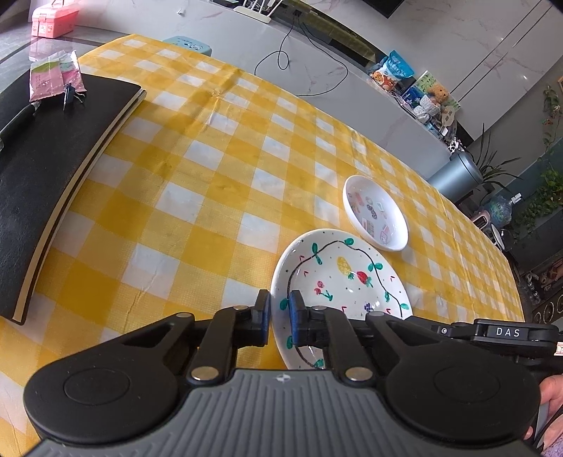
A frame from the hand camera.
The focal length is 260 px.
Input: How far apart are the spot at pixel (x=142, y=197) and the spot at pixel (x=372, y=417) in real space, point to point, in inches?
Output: Approx. 6.9in
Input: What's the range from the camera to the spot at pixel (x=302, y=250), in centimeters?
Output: Approx. 19.1cm
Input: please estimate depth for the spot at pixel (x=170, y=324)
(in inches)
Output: Approx. 3.3in
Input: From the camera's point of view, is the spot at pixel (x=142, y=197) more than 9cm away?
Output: Yes
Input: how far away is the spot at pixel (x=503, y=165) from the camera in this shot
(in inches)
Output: Approx. 57.7in
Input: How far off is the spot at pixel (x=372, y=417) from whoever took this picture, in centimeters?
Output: Approx. 4.3cm
